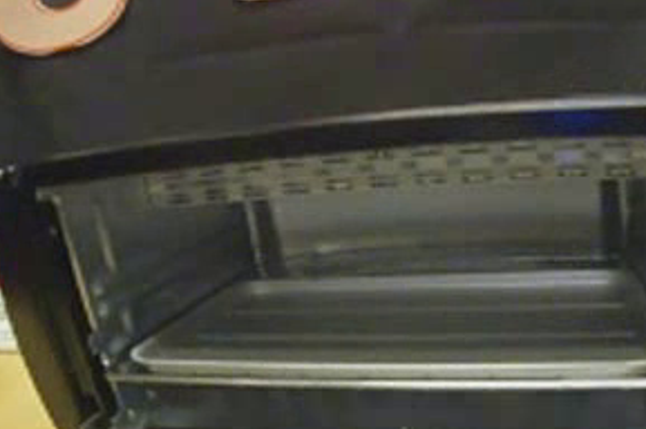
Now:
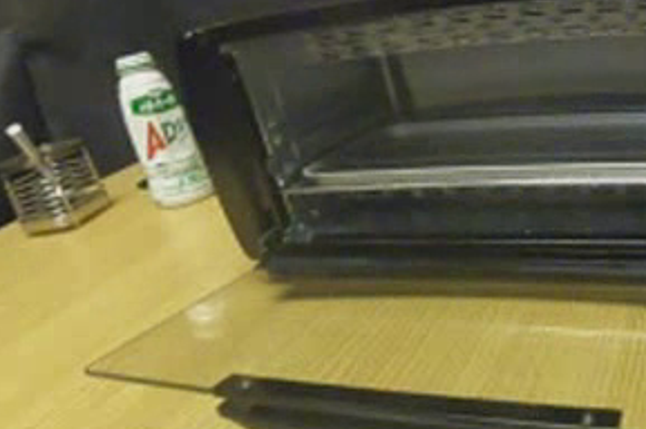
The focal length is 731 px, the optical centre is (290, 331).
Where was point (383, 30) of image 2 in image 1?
[245, 171]
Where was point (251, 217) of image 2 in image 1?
[69, 401]
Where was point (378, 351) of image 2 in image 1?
out of view
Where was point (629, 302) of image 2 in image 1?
out of view
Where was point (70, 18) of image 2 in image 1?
out of view
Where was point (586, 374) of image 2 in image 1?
out of view
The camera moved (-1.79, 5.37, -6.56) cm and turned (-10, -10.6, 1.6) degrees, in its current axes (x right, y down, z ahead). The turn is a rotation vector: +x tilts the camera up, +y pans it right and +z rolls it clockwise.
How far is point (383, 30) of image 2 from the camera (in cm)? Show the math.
In image 1: (245, 171)
Lens distortion: too large to triangulate
Estimated depth ≈ 33.4 cm
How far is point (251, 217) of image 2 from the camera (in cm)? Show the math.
In image 1: (69, 401)
Lens distortion: too large to triangulate
Estimated depth ≈ 42.1 cm
